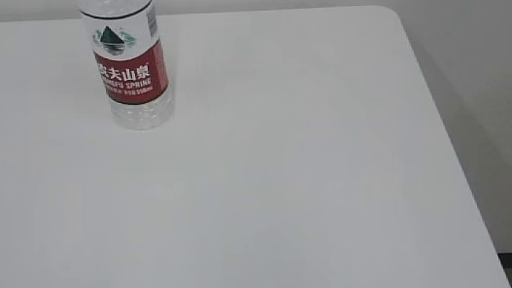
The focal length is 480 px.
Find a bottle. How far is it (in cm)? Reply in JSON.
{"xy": [119, 21], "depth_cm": 39.4}
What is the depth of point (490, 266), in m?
0.379
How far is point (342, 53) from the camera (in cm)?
55.7
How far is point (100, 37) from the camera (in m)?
0.408
